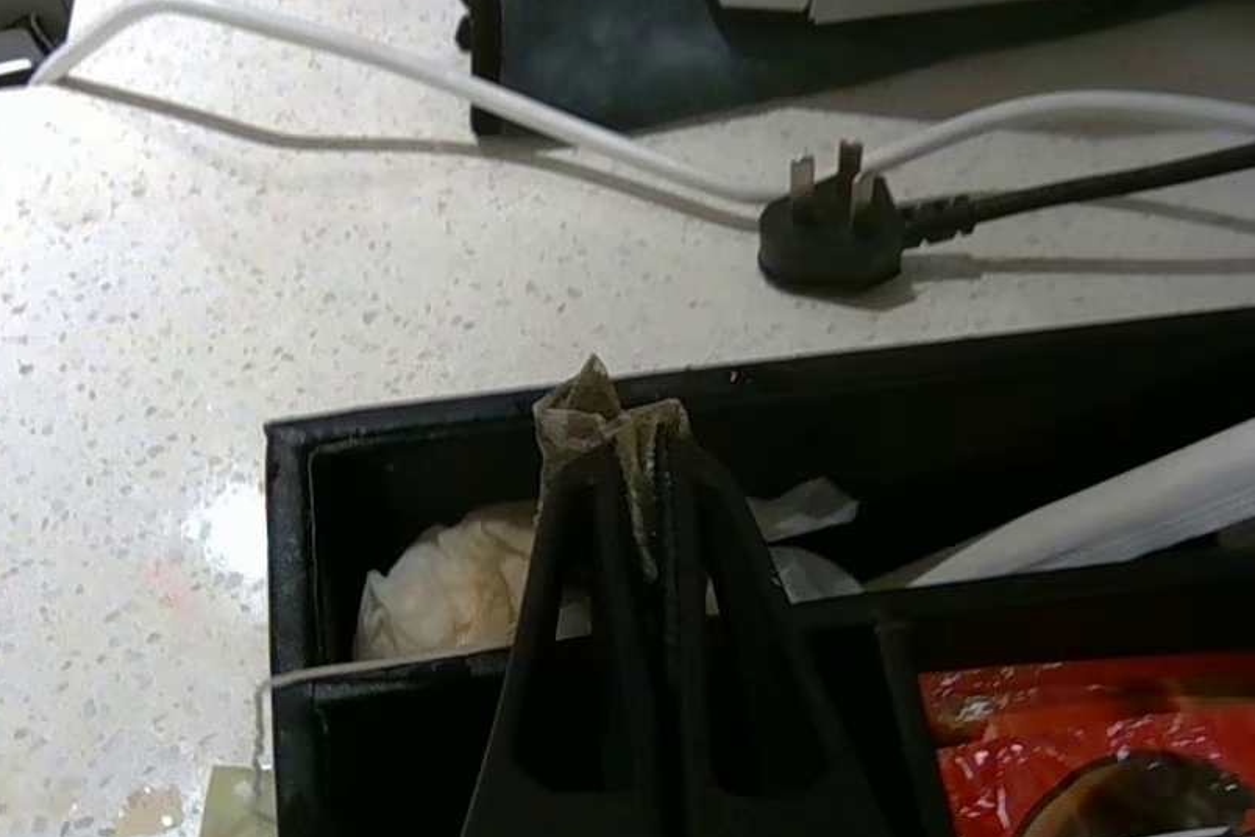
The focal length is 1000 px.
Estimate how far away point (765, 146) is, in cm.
31.2
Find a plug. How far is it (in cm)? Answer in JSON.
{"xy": [829, 230], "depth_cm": 26.8}
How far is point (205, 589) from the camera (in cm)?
23.2
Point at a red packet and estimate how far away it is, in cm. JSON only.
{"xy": [1149, 826], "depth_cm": 14.7}
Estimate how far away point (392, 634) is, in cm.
13.7
